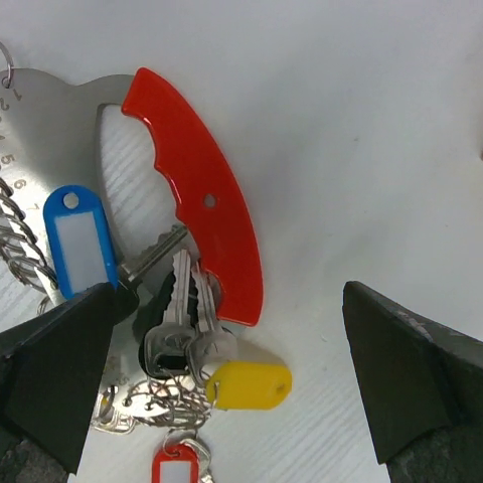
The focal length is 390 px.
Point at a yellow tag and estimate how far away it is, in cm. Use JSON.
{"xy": [249, 384], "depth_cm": 17.0}
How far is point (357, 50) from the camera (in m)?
0.168
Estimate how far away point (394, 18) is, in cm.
16.8
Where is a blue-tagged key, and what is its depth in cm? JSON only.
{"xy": [78, 233], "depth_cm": 15.4}
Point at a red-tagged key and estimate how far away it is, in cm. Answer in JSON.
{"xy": [174, 465], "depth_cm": 18.1}
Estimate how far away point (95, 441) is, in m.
0.175
